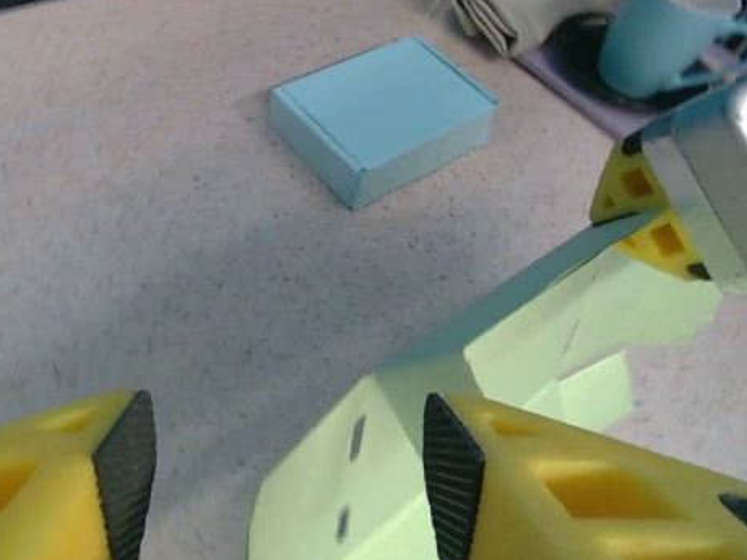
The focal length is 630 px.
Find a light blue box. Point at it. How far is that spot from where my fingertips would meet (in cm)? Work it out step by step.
Where the fingertips would meet: at (289, 424), depth ~ 9.3 cm
Light blue box: at (387, 116), depth ~ 48.2 cm
Ahead = object depth - fingertip depth = 48.2 - 9.3 = 38.9 cm
Right of the fingertips ~ 8.0 cm
Down from the fingertips ~ -9.2 cm
Straight-line distance = sqrt(ahead**2 + right**2 + down**2) = sqrt(38.9**2 + 8.0**2 + (-9.2)**2) = 40.8 cm
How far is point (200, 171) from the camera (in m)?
0.479
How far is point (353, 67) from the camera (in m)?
0.513
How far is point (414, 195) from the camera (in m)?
0.491
